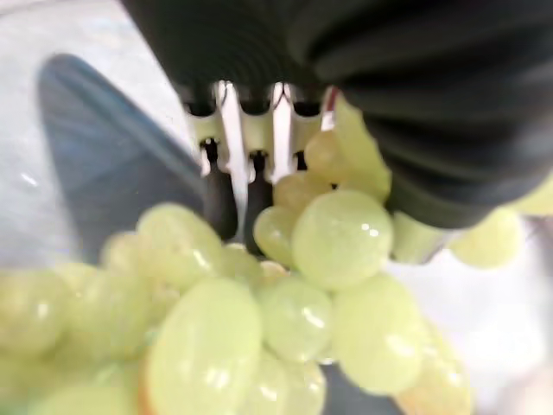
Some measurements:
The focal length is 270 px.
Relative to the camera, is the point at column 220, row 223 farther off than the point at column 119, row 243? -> yes
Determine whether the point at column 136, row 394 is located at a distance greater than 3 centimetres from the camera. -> yes
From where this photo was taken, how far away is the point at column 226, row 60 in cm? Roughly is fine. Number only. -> 7
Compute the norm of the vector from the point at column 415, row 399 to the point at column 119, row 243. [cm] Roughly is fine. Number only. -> 11
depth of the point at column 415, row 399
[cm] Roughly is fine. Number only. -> 8
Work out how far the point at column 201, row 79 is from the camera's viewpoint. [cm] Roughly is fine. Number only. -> 8
